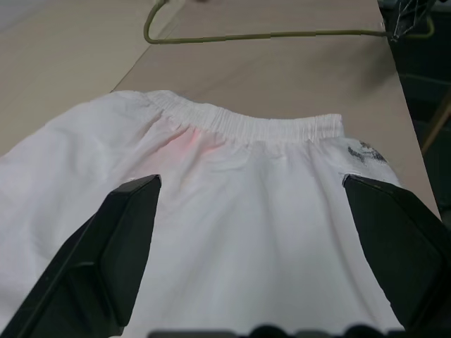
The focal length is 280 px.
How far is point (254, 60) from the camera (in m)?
0.41
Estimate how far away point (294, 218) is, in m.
0.22
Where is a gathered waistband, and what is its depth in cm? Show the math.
Position in the image: (206, 116)
Opposite edges: (163, 110), (343, 134)
Span in the image = √((343 − 163)² + (134 − 110)²) = 182 px
Physical span ≈ 18.8 cm
Depth = focal length × physical span ÷ span in the image = 280 × 18.8 ÷ 182 = 28.9 cm
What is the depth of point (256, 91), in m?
0.35
